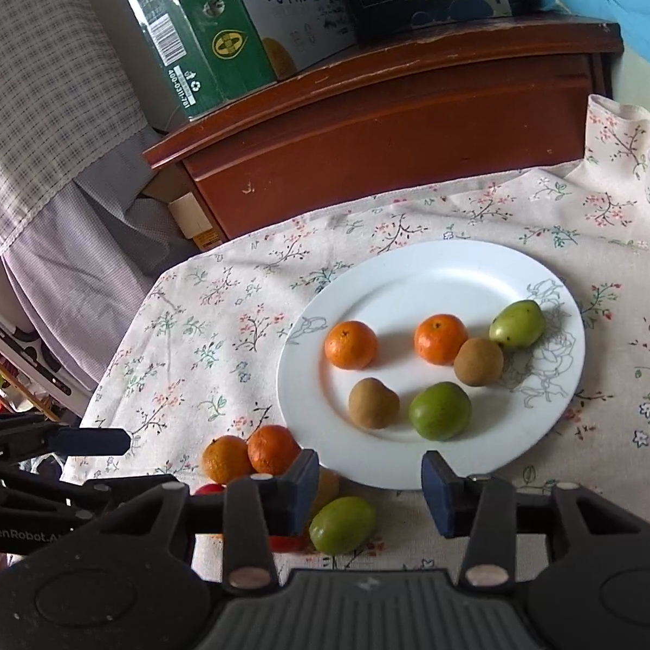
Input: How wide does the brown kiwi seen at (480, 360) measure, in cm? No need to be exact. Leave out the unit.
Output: 3
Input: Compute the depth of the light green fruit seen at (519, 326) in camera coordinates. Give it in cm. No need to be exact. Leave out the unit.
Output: 22
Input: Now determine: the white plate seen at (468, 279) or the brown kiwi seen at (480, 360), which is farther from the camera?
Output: white plate
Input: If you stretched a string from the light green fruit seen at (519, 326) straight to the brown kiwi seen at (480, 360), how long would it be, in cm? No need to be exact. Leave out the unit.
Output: 3
